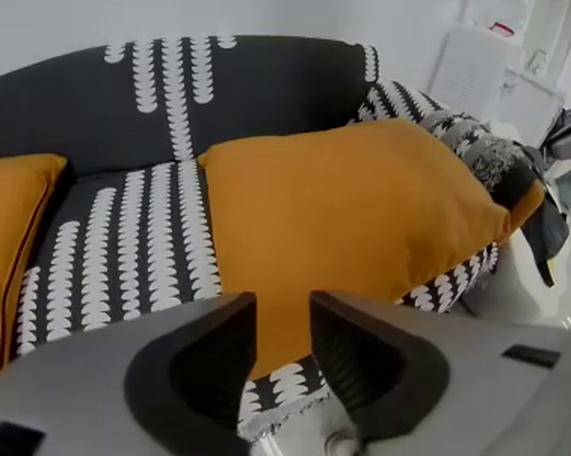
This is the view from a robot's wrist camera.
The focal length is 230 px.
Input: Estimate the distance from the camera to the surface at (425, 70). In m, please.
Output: 0.744
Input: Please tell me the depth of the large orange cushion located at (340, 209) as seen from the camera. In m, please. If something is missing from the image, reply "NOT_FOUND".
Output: 0.282
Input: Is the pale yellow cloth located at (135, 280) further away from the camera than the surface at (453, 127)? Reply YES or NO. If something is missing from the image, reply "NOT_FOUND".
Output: NOT_FOUND
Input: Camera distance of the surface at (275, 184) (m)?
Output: 0.307
